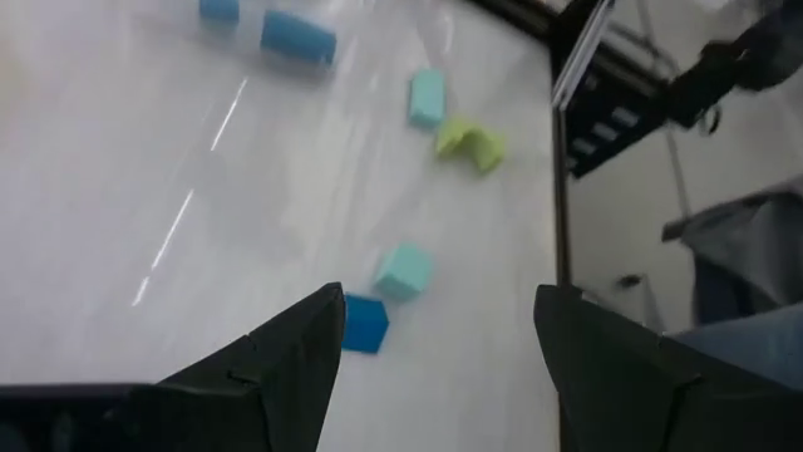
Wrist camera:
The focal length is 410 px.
Based on the image, should the gripper go left or right to approach the small blue block at pixel (366, 315)? Return JSON.
Answer: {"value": "left"}
Which lateral direction increases the gripper's distance from the small mint-teal cube at pixel (405, 269)? Return JSON.
Answer: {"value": "right"}
